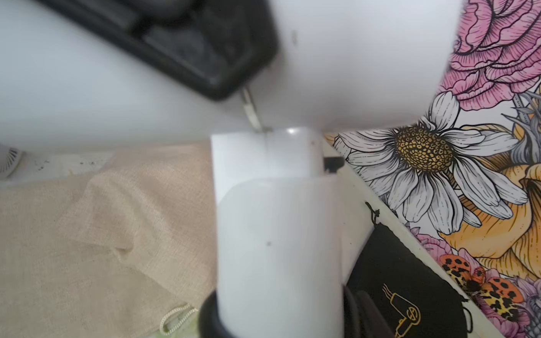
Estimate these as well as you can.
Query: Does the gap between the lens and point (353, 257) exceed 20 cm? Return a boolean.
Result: true
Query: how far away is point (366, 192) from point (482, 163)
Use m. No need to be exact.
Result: 0.21 m
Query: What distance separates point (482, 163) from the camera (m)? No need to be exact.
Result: 0.40 m
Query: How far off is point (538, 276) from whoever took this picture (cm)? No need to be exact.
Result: 41 cm
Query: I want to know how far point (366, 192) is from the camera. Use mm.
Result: 533 mm
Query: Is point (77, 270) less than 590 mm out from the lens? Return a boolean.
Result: true
